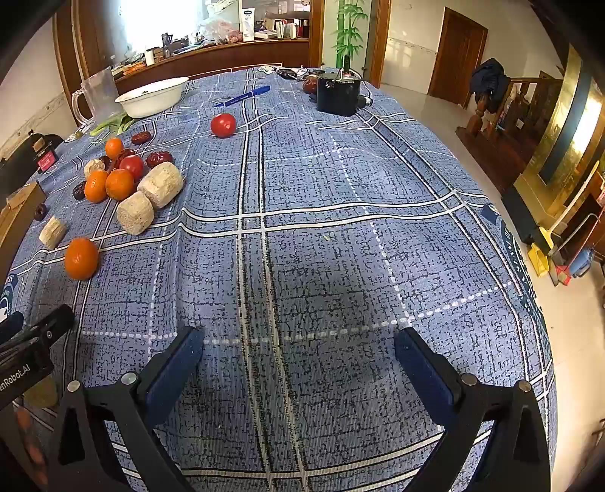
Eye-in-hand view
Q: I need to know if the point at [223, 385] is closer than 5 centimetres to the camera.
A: No
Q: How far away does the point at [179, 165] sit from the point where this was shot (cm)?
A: 19.9 centimetres
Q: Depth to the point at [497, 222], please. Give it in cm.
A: 13.8 centimetres
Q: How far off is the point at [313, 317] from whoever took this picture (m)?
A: 0.118 metres
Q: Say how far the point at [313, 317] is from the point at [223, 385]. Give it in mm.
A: 58 millimetres
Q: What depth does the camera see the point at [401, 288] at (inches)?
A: 4.9 inches
